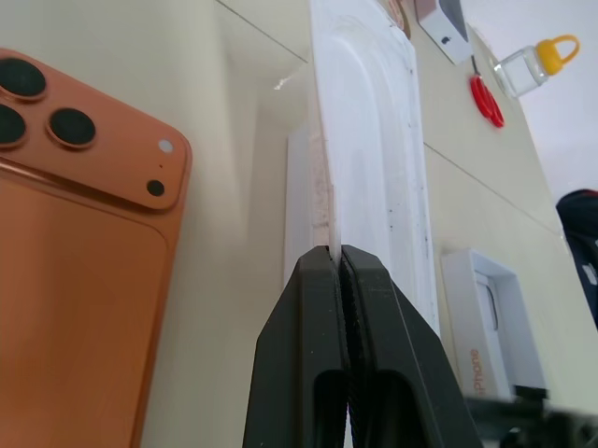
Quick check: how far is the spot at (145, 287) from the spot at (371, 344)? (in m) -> That's roughly 0.097 m.
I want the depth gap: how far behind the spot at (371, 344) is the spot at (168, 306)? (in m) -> I'd say 0.090 m.
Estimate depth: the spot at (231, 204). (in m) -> The camera is 0.188 m from the spot at (231, 204).
